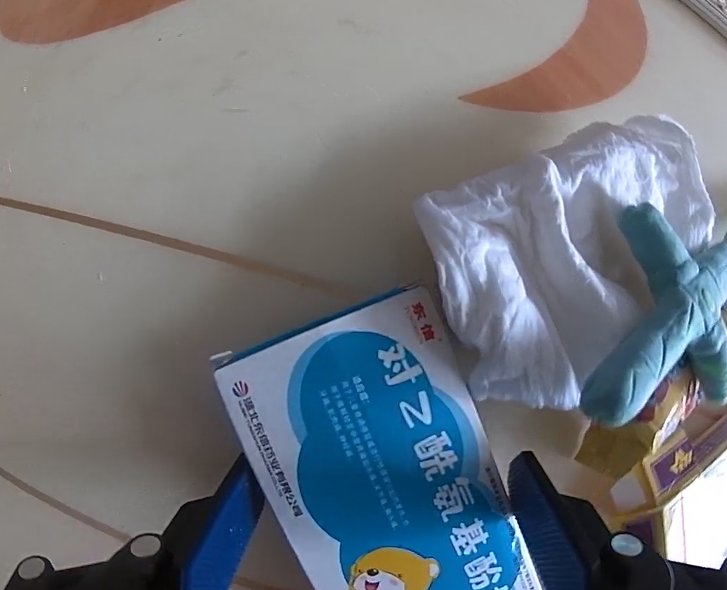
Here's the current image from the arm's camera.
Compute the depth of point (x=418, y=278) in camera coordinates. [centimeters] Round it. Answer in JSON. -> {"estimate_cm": 13}
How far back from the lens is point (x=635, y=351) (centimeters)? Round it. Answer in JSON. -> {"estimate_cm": 9}
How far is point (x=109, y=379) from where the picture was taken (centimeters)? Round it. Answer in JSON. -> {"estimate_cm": 12}
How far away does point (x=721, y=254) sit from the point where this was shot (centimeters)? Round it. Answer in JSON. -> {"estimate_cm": 11}
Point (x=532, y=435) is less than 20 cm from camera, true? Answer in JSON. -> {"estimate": true}
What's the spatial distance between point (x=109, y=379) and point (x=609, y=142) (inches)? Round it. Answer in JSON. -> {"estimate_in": 7}
